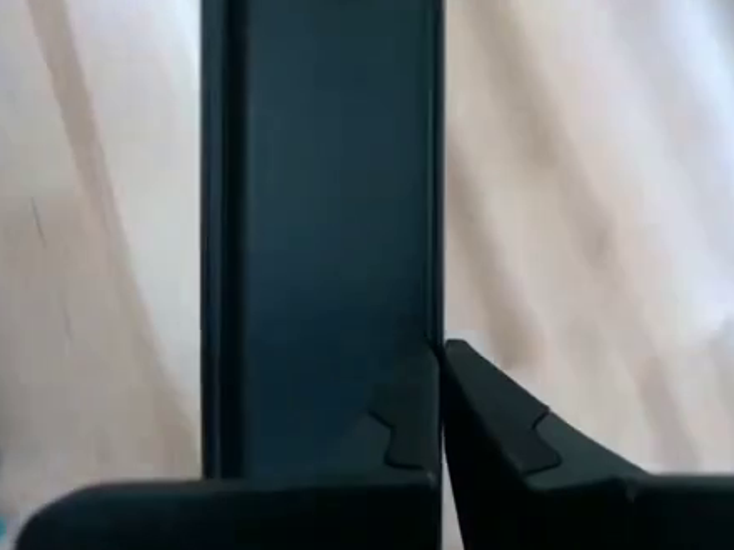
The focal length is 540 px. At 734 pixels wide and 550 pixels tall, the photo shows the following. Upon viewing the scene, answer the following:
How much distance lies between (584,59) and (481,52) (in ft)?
0.161

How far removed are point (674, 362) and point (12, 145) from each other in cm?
24.7

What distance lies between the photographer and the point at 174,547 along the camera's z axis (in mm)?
37

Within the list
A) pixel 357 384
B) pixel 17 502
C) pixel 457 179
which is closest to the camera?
pixel 357 384

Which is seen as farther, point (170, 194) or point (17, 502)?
point (170, 194)

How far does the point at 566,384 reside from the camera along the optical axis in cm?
19.7

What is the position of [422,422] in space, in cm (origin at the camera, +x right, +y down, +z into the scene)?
(0.7, 2.0, 7.2)

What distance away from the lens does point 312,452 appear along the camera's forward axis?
112 millimetres

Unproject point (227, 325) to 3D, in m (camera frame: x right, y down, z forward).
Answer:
(-0.029, 0.011, 0.115)

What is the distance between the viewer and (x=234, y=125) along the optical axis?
118mm

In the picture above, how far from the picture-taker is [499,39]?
224 millimetres

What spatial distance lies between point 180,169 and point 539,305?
5.37 inches

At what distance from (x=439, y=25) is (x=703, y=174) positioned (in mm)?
175

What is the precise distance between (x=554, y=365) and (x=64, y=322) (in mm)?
165

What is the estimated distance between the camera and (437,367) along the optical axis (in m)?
0.093

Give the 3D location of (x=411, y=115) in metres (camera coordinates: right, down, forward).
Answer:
(0.009, -0.034, 0.116)

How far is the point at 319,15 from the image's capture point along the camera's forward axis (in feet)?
0.385

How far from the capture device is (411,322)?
112 millimetres

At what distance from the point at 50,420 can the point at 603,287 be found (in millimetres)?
194

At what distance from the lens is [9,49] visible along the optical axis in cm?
18.2

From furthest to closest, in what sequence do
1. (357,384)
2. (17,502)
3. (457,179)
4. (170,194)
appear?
(457,179) → (170,194) → (17,502) → (357,384)

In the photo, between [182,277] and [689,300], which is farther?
[689,300]

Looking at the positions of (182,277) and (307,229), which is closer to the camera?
(307,229)
